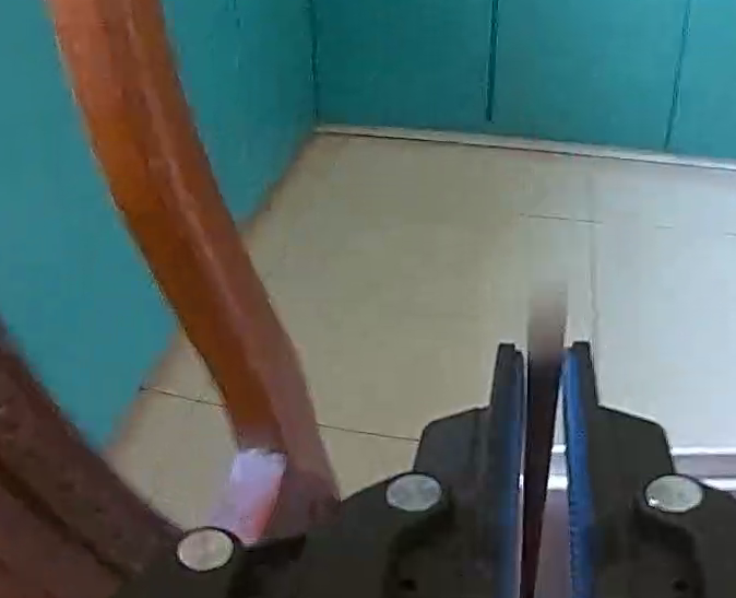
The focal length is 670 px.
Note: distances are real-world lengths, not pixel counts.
1. dist the spot at pixel x=114, y=491 to the spot at pixel x=601, y=162?
1.51 m.
2. dist the spot at pixel x=93, y=563 to the spot at pixel x=268, y=83?
1.26 m.
3. dist the spot at pixel x=554, y=169 to the spot at pixel x=549, y=68?
0.24 m.
4. Which of the spot at pixel x=601, y=162 and the spot at pixel x=93, y=563 is at the greater distance from the camera?
The spot at pixel x=601, y=162.
